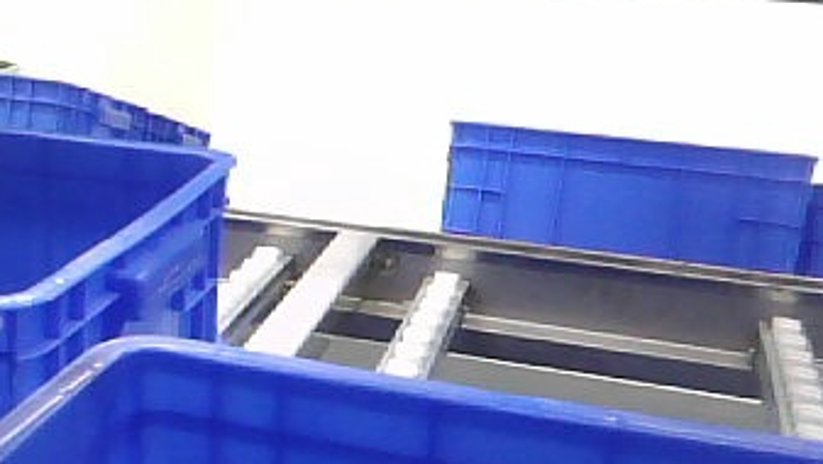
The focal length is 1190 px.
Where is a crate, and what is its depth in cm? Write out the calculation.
Pixel: (663, 199)
Edges: (450, 173), (804, 215)
Apparent span = √((804 − 450)² + (215 − 173)²) = 356 px
Actual span ≈ 36.2 cm
Depth = focal length × actual span / apparent span = 1190 × 36.2 / 356 = 121.0 cm
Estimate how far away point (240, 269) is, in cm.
113.9
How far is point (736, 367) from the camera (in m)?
1.04
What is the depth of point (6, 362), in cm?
52.1
